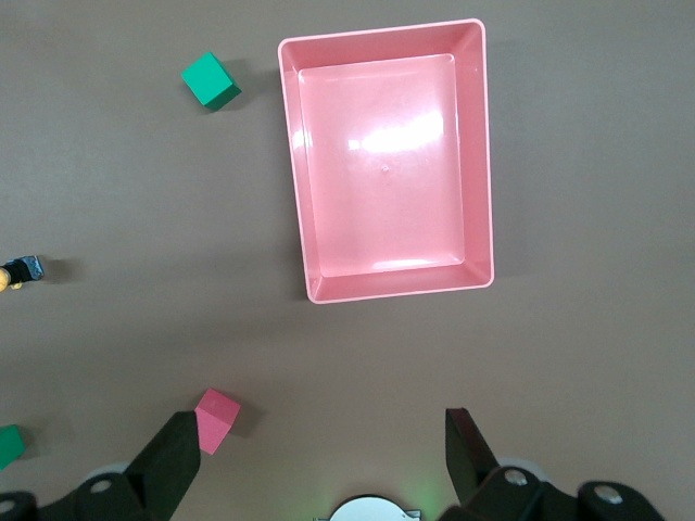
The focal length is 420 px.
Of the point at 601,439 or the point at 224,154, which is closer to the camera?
the point at 224,154

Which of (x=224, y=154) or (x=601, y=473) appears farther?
(x=601, y=473)

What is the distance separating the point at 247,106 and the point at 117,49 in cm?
19.0

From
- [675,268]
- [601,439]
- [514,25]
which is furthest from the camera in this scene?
[601,439]

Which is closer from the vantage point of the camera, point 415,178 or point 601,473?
point 415,178

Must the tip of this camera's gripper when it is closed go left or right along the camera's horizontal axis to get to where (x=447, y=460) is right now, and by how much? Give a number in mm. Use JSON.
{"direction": "right", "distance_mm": 45}

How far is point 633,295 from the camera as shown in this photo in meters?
0.641

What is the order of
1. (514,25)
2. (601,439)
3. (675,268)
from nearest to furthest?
(514,25) → (675,268) → (601,439)

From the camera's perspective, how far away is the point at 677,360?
0.664m

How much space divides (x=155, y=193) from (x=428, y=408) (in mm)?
537

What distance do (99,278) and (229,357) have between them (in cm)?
23.2

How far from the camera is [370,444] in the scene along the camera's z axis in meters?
0.696

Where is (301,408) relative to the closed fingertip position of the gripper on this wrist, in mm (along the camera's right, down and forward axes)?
(-68, 179, 518)

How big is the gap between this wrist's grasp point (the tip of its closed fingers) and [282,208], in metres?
0.480

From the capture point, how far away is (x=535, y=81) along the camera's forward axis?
0.578 m

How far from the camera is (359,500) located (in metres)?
0.706

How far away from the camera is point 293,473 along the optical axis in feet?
2.322

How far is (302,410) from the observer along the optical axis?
0.683 meters

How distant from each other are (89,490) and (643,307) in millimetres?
751

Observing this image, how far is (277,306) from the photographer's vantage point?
646 mm

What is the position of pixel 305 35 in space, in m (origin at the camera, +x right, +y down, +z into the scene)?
(-0.060, -0.308, 0.567)

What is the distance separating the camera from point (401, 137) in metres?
0.593

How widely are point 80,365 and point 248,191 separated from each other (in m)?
0.394

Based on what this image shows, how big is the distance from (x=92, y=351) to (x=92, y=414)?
11.2 centimetres

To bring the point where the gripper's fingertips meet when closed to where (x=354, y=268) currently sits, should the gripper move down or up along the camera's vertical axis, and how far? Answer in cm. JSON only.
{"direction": "up", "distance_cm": 5.0}

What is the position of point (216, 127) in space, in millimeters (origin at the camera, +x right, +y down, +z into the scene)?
(-189, -191, 592)

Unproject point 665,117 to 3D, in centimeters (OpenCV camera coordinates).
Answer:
(44.4, -20.4, 58.7)
